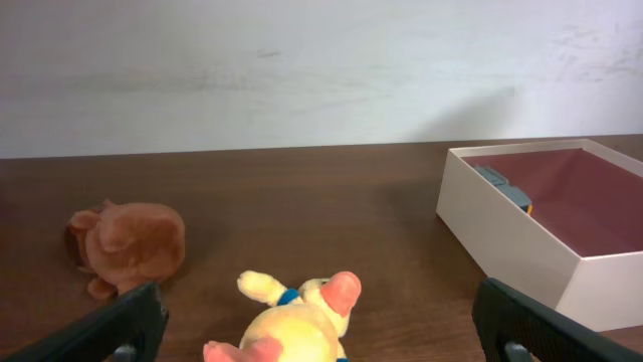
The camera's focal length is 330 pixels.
Question: Along the gripper's pointing direction, would the plush at (124, 237) lie beyond a 0.08 m advance? Answer yes or no.
Answer: Yes.

Question: Do I correct left or right to get aligned with the plush at (124, 237)?
Answer: left

